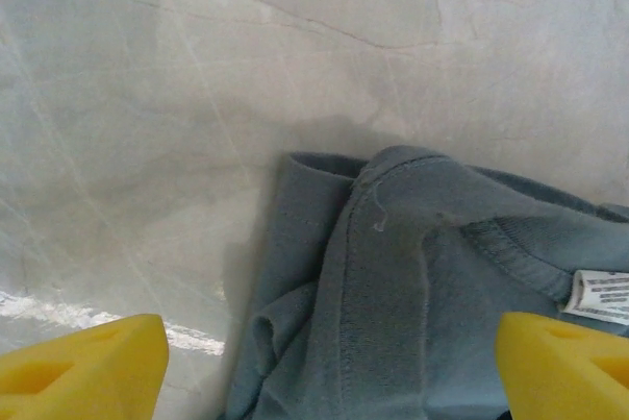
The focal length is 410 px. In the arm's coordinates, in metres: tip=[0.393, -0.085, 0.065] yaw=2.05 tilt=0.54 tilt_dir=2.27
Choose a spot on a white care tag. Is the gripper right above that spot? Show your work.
White care tag: pixel (609, 296)
Going straight down, the gripper lands at: (262, 256)
Offset right in the picture ≈ 0.094 m
Offset up in the picture ≈ -0.015 m
Picture right, in the arm's axes = (cos(yaw), sin(yaw)) = (cos(2.05), sin(2.05)) = (-0.461, 0.887)
Picture up, in the arm's axes = (-sin(yaw), cos(yaw)) = (-0.887, -0.461)
Move = offset right × picture right + offset up × picture up = 0.094 × (-0.461, 0.887) + (-0.015) × (-0.887, -0.461) = (-0.030, 0.090) m
New position = tip + move = (0.393, -0.085) + (-0.030, 0.090) = (0.363, 0.005) m
Distance to move = √((-0.030)² + 0.090²) = 0.095 m
Lined up (within 0.02 m)? 0.095 ≥ 0.02, so no
